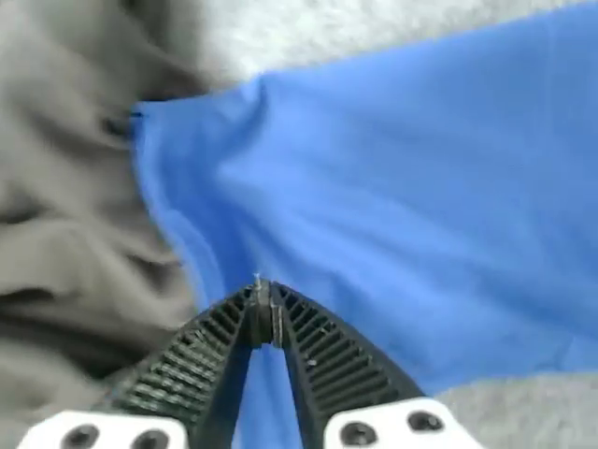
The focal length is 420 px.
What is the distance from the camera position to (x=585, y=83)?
0.166 meters

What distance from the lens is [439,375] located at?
0.190 metres

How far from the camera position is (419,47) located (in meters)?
0.167

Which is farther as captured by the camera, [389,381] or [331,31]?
[331,31]

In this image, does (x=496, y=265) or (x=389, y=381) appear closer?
(x=389, y=381)

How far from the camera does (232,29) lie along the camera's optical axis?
0.563ft

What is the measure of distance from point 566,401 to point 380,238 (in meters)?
0.113

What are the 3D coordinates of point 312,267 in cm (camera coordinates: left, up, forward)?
(-1.1, -2.0, 18.4)

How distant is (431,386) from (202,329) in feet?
0.434

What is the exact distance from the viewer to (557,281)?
180 mm

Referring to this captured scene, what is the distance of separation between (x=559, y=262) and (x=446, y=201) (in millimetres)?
53

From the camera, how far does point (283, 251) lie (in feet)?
0.608

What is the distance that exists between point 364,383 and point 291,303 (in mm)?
38

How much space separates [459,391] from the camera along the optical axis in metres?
0.192

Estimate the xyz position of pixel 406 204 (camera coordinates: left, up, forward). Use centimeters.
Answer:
(-5.1, 0.7, 18.4)

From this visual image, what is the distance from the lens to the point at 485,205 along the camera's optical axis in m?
0.179

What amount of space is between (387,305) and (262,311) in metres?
0.085

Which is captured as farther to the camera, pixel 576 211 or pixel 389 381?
pixel 576 211

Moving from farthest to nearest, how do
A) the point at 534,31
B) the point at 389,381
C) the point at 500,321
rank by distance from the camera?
the point at 500,321 > the point at 534,31 > the point at 389,381

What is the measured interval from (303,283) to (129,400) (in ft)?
0.360

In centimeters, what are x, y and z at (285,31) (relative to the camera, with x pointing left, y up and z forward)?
(0.1, 7.5, 17.0)

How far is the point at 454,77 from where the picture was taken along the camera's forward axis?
0.168 meters

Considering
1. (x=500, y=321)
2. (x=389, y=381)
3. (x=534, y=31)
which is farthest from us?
(x=500, y=321)
